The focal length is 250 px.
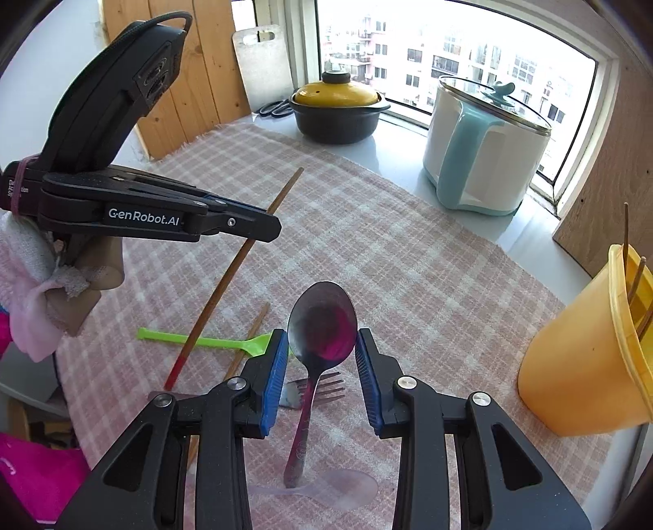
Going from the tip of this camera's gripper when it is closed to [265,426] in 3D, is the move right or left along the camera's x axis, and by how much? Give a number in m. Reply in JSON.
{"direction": "left", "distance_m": 0.019}

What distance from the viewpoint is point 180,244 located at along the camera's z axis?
0.281 meters

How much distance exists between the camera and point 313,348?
11.5 cm

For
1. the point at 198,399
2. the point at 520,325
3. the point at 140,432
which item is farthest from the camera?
the point at 520,325

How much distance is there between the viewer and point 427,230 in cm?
27.1

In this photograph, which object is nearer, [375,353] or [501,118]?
[375,353]

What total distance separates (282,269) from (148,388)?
0.610 ft

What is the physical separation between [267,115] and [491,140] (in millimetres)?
500

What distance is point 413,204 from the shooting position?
0.971 ft

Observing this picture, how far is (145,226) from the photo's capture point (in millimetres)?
86

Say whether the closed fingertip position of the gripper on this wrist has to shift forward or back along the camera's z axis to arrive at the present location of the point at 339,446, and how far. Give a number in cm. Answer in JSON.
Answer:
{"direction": "forward", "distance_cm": 2.8}

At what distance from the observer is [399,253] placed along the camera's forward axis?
25.5cm

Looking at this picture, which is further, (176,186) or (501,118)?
(501,118)

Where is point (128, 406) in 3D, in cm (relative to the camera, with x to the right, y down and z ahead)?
(-19.4, 13.5, 16.8)

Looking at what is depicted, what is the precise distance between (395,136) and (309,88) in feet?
0.599

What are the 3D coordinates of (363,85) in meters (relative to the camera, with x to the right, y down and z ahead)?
(0.075, -0.332, 0.354)

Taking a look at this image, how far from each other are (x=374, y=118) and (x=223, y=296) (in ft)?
1.176

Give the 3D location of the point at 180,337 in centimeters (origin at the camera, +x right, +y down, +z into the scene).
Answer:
(-13.7, 6.4, 21.0)

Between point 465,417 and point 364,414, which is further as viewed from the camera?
point 364,414

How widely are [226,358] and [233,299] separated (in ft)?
0.196

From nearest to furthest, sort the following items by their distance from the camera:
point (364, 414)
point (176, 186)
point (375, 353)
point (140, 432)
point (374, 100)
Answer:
1. point (140, 432)
2. point (375, 353)
3. point (176, 186)
4. point (364, 414)
5. point (374, 100)

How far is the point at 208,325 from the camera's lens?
220 mm

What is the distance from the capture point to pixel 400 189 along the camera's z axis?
0.315m

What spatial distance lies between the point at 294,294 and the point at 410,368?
124 mm

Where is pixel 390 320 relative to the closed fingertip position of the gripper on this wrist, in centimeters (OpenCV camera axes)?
(6.0, 0.7, 8.6)

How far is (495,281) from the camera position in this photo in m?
0.229

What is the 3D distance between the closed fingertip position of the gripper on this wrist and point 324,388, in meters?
0.078
